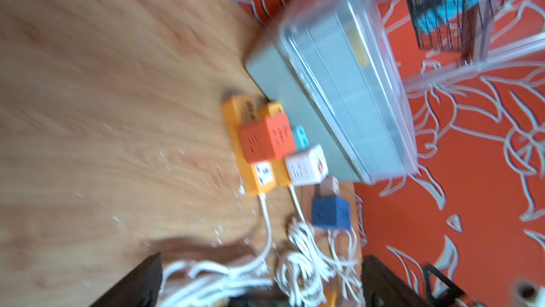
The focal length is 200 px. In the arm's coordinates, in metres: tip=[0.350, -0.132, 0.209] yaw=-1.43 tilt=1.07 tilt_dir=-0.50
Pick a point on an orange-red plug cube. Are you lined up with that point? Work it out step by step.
Orange-red plug cube: pixel (266, 138)
Spot straight below the gripper: (129, 239)
Error right in the image ≈ 0.133 m
Error up in the image ≈ 0.126 m
Image right, in the arm's axes = (cos(yaw), sin(yaw)) = (cos(-1.43), sin(-1.43)) = (0.140, -0.990)
Image up, in the arm's axes = (-sin(yaw), cos(yaw)) = (0.990, 0.140)
Move = error right * image right + error up * image up = 0.133 * (0.140, -0.990) + 0.126 * (0.990, 0.140) = (0.143, -0.114) m
Goal = tip + move = (0.350, -0.132) + (0.143, -0.114) = (0.493, -0.246) m
Distance to move = sqrt(0.143^2 + (-0.114)^2) = 0.183 m
Lined up (within 0.02 m)? 0.183 >= 0.02, so no
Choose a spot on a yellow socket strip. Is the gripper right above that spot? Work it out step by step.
Yellow socket strip: pixel (238, 106)
Spot straight below the gripper: (129, 239)
Error right in the image ≈ 0.118 m
Error up in the image ≈ 0.184 m
Image right, in the arm's axes = (cos(yaw), sin(yaw)) = (cos(-1.43), sin(-1.43)) = (0.140, -0.990)
Image up, in the arm's axes = (-sin(yaw), cos(yaw)) = (0.990, 0.140)
Move = error right * image right + error up * image up = 0.118 * (0.140, -0.990) + 0.184 * (0.990, 0.140) = (0.199, -0.091) m
Goal = tip + move = (0.350, -0.132) + (0.199, -0.091) = (0.549, -0.223) m
Distance to move = sqrt(0.199^2 + (-0.091)^2) = 0.219 m
Lined up (within 0.02 m)? 0.219 >= 0.02, so no
